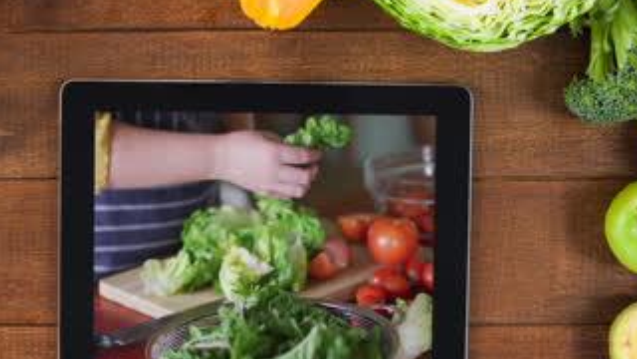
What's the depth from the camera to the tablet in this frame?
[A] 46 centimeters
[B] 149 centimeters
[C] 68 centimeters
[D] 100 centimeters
C
